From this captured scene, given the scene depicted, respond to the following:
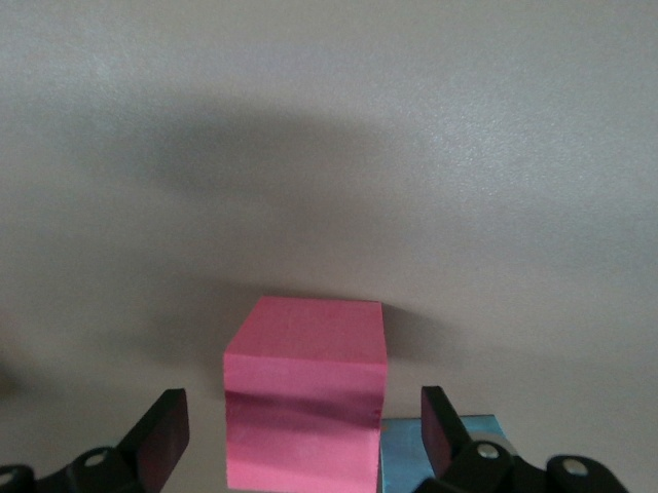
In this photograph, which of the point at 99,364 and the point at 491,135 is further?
the point at 99,364

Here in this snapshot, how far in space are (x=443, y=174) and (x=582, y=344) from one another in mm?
109

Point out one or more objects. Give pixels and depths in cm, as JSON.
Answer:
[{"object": "red block", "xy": [305, 395], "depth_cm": 14.4}]

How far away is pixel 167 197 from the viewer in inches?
7.35

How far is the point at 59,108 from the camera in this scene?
179 millimetres

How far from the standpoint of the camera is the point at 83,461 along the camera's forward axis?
0.101 m

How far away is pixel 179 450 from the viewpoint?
0.140m

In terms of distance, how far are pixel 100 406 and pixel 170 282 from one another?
89 mm

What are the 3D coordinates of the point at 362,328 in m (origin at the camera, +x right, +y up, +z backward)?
(0.013, -0.033, -0.167)

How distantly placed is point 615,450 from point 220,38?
0.911 ft

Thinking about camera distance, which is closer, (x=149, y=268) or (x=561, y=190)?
(x=561, y=190)

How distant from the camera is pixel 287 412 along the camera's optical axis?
0.146 meters

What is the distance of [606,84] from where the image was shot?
162 millimetres

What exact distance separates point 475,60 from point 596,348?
14.7 cm

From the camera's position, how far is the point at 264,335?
0.158m

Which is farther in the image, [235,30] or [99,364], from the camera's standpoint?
[99,364]

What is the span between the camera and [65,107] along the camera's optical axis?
0.179m

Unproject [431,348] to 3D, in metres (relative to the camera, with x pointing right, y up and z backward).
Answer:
(0.050, -0.050, -0.198)
